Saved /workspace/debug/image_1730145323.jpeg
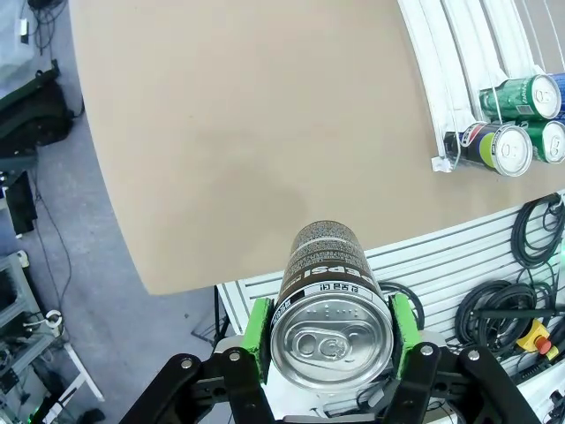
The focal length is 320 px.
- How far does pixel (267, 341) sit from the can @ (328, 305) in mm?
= 30
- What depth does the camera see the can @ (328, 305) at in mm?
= 114
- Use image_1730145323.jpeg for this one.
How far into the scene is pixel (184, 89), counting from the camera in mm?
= 412
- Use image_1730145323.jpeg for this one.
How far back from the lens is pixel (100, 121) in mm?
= 430
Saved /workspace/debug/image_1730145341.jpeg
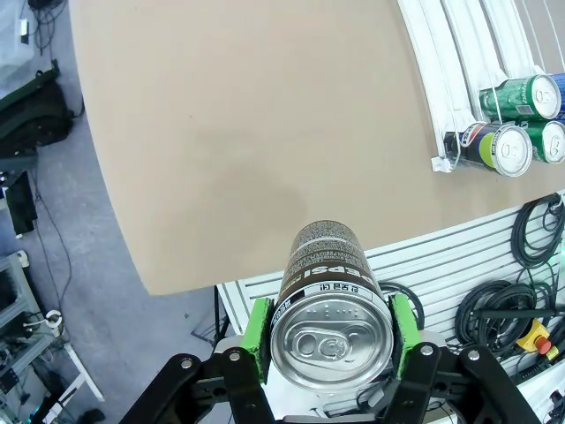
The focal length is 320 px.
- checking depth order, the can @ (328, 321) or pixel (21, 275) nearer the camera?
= can @ (328, 321)
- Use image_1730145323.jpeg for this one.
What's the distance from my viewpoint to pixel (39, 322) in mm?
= 1484
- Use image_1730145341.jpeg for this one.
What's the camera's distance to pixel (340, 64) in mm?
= 391
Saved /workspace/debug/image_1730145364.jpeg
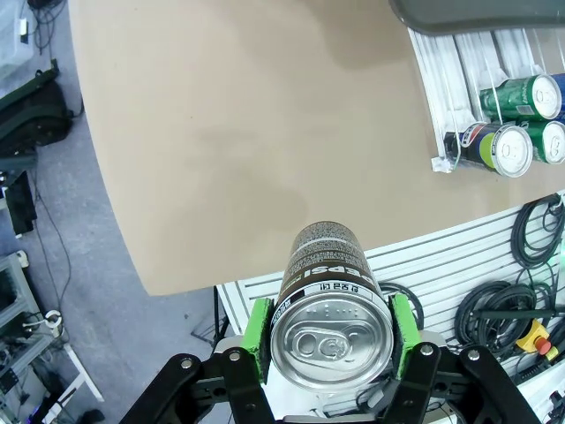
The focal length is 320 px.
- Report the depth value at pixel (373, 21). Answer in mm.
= 369
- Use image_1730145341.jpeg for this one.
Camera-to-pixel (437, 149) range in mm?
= 411
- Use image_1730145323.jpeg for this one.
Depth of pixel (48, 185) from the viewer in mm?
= 1405
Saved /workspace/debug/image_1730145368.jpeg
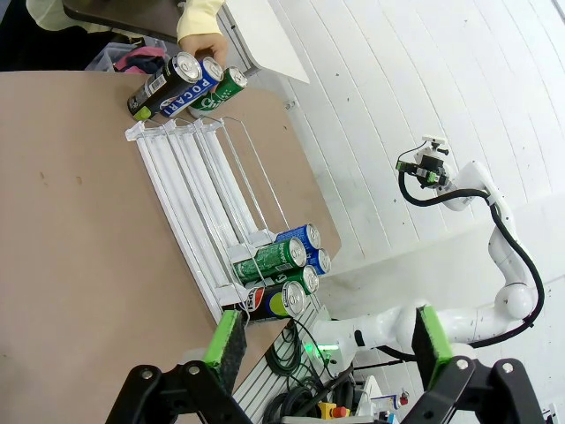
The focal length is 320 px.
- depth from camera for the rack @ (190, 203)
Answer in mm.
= 539
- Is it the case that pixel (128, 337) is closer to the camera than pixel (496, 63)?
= Yes.
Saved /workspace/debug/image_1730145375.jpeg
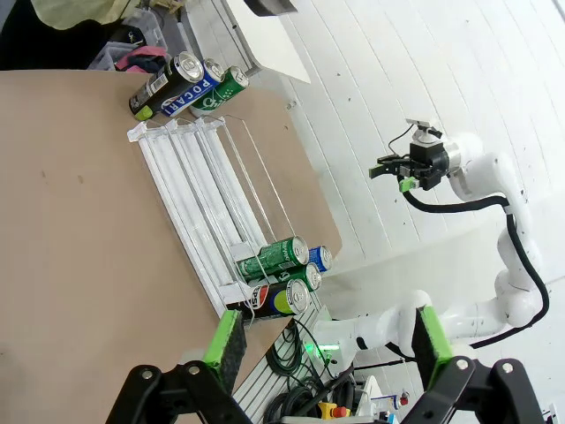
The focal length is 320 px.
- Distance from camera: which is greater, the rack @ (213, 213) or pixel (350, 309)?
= pixel (350, 309)
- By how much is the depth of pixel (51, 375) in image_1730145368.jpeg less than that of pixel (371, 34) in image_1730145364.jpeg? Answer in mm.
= 114
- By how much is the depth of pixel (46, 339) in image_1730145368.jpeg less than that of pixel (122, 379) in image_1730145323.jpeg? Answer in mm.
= 1460
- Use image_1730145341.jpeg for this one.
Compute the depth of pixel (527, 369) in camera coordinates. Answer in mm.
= 666
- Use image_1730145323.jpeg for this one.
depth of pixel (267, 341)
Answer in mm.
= 122
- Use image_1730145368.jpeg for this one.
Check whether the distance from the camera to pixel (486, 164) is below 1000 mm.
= No.
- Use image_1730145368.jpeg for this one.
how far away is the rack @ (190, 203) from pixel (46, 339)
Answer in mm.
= 329
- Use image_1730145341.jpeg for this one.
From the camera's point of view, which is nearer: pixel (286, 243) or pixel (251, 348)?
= pixel (251, 348)
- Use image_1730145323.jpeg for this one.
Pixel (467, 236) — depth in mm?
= 592
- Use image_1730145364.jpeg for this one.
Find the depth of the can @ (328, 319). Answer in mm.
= 114
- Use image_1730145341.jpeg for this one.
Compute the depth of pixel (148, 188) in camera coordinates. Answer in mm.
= 454
